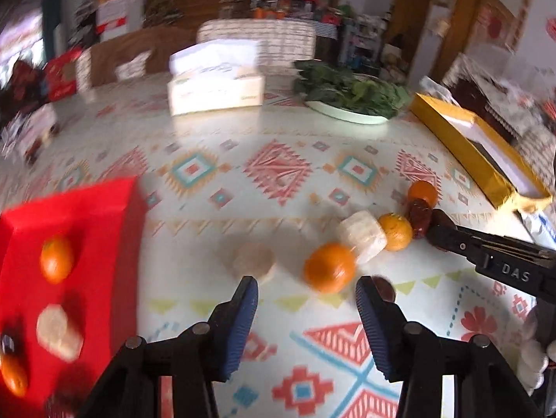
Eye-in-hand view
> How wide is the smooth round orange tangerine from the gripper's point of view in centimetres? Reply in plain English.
3.6 cm
